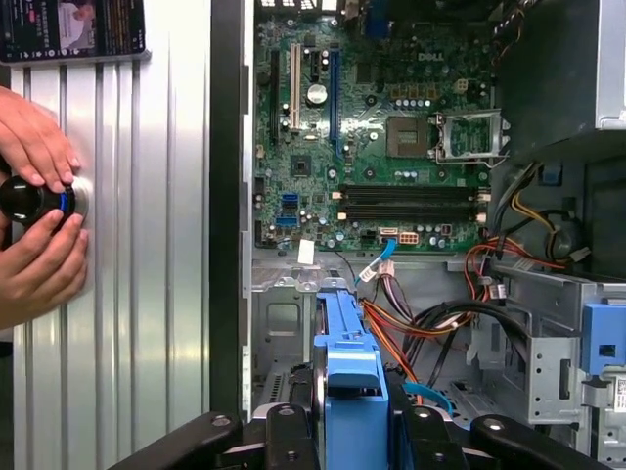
[request] What's the depth to the point at (365, 181)?
[reply] About 404 millimeters.
[request] Along the viewing direction, how far away is the point at (158, 373)?
[reply] About 431 millimeters.
[request] Camera-to-point at (581, 404) range?
[reply] About 265 millimeters.
